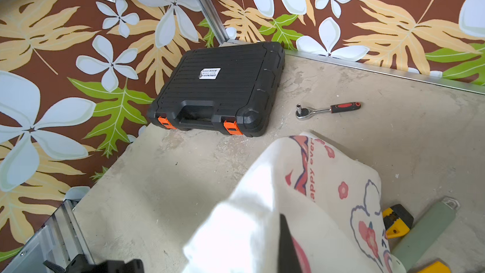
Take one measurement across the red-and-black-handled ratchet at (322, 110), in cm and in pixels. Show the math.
Real size ~ 14.0 cm
Edge pixels: (296, 112), (356, 109)
Size in pixels = sqrt((356 - 296)**2 + (112 - 109)**2) = 60 px
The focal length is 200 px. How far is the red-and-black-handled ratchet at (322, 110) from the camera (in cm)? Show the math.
Distance = focal length * real size / size in pixels = 200 * 14.0 / 60 = 46.7 cm
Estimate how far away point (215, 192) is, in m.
0.453
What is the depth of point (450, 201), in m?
0.319
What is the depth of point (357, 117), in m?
0.448
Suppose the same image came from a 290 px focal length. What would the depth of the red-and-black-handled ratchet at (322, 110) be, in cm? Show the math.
Distance = focal length * real size / size in pixels = 290 * 14.0 / 60 = 67.7 cm
